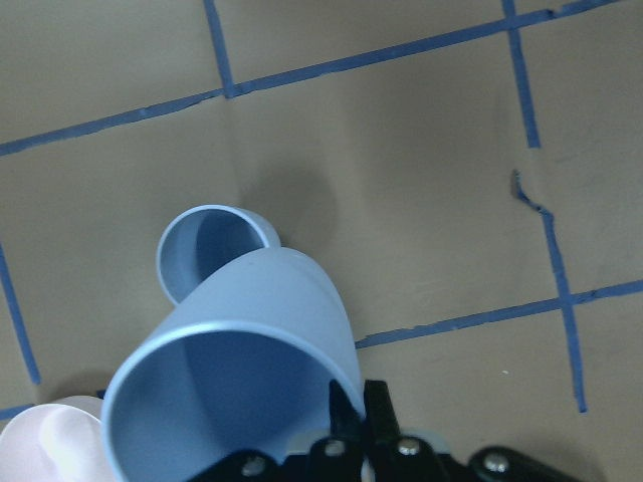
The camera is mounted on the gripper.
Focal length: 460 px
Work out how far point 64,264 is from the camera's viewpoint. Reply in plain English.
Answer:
It's about 421 millimeters away.
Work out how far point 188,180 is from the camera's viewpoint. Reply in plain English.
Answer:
It's about 407 millimeters away.
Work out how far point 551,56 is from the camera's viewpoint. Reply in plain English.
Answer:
It's about 380 millimeters away.
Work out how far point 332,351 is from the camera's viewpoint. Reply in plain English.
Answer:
It's about 143 millimeters away.
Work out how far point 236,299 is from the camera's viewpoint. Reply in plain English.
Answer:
It's about 149 millimeters away.
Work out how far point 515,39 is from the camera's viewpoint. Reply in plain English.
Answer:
It's about 380 millimeters away.
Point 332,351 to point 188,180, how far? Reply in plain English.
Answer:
304 millimeters or so.
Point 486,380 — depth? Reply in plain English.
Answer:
I'd say 409 millimeters.
